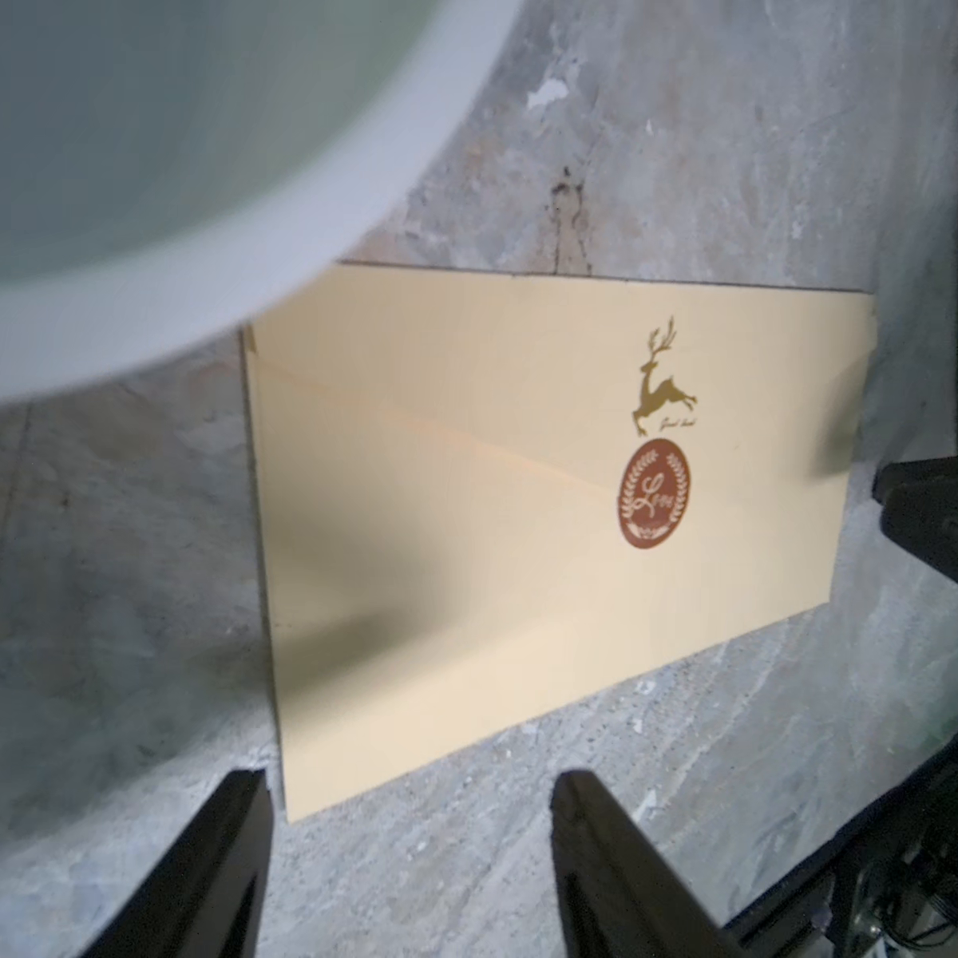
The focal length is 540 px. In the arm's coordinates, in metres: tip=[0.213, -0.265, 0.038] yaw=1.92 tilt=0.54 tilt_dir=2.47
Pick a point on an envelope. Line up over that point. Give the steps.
Envelope: at (550, 464)
Going straight down, the gripper lands at: (345, 697)
Gap right in the image ≈ 0.056 m
Gap up in the image ≈ 0.048 m
Image right, in the arm's axes = (cos(yaw), sin(yaw)) = (cos(1.92), sin(1.92)) = (-0.342, 0.940)
Image up, in the arm's axes = (-sin(yaw), cos(yaw)) = (-0.940, -0.342)
Move = gap right · image right + gap up · image up = 0.056 · (-0.342, 0.940) + 0.048 · (-0.940, -0.342) = (-0.064, 0.036) m
New position = tip + move = (0.213, -0.265) + (-0.064, 0.036) = (0.149, -0.229) m
Length of the move = √((-0.064)² + 0.036²) = 0.073 m
Lined up before moving (within 0.02 m)? 0.073 ≥ 0.02, so no
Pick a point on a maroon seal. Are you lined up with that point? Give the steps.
Maroon seal: at (656, 480)
Going straight down, the gripper lands at: (345, 697)
Gap right in the image ≈ 0.096 m
Gap up in the image ≈ 0.039 m
Image right, in the arm's axes = (cos(yaw), sin(yaw)) = (cos(1.92), sin(1.92)) = (-0.342, 0.940)
Image up, in the arm's axes = (-sin(yaw), cos(yaw)) = (-0.940, -0.342)
Move = gap right · image right + gap up · image up = 0.096 · (-0.342, 0.940) + 0.039 · (-0.940, -0.342) = (-0.069, 0.077) m
New position = tip + move = (0.213, -0.265) + (-0.069, 0.077) = (0.144, -0.188) m
Length of the move = √((-0.069)² + 0.077²) = 0.103 m
Lined up (within 0.02 m)? 0.103 ≥ 0.02, so no
